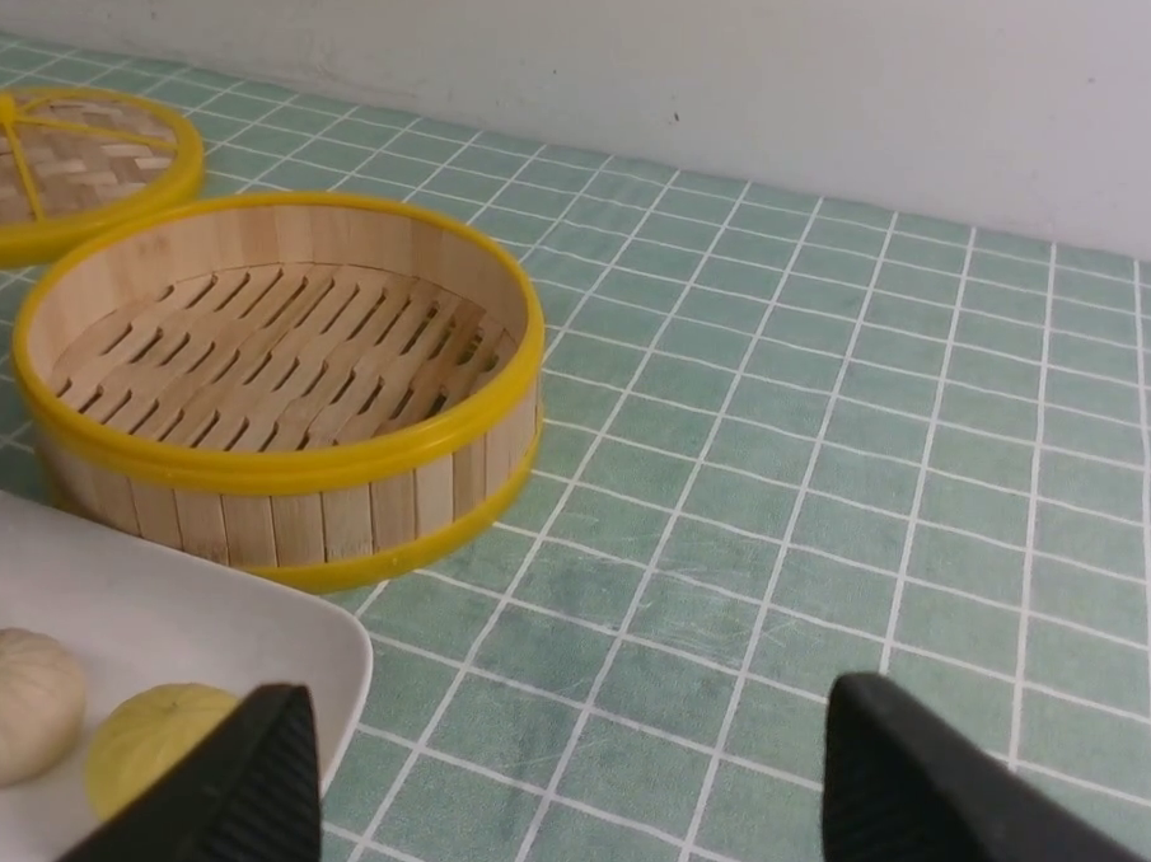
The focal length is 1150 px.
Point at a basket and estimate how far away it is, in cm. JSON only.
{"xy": [279, 345], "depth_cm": 54.6}
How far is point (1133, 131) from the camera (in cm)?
67.0
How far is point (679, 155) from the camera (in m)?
0.783
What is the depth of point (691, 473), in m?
0.528
